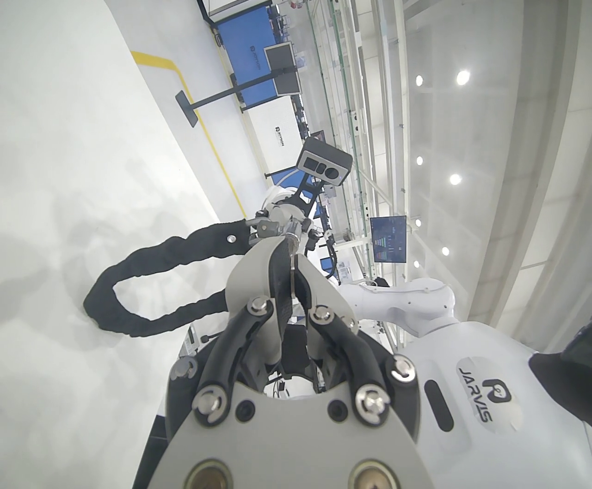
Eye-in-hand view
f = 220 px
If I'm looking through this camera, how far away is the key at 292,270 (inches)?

5.1 in

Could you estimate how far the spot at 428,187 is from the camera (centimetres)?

434.7 cm

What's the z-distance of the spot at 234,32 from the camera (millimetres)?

3234 mm

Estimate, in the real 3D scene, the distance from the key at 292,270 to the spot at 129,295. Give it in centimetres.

30.7 cm

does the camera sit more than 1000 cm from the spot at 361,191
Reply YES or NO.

NO

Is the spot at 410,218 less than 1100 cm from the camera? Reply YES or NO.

YES

